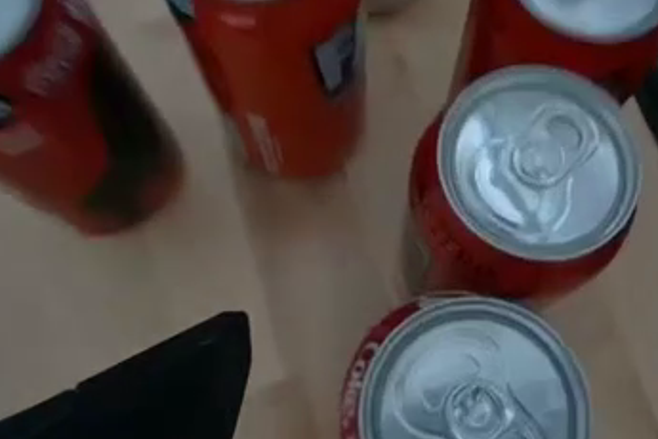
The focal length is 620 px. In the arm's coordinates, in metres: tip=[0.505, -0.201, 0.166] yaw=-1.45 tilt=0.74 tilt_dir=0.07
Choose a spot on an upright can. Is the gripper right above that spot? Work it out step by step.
Upright can: pixel (470, 418)
Where the gripper would land: (449, 382)
Offset right in the picture: about 0.004 m
Offset up in the picture: about -0.009 m
Picture right, in the arm's axes = (cos(yaw), sin(yaw)) = (cos(-1.45), sin(-1.45)) = (0.121, -0.993)
Picture up, in the arm's axes = (-sin(yaw), cos(yaw)) = (0.993, 0.121)
Move = offset right * picture right + offset up * picture up = 0.004 * (0.121, -0.993) + (-0.009) * (0.993, 0.121) = (-0.008, -0.005) m
Goal = tip + move = (0.505, -0.201) + (-0.008, -0.005) = (0.497, -0.206) m
Distance to move = sqrt((-0.008)^2 + (-0.005)^2) = 0.009 m
Lined up (within 0.02 m)? 0.009 < 0.02, so yes
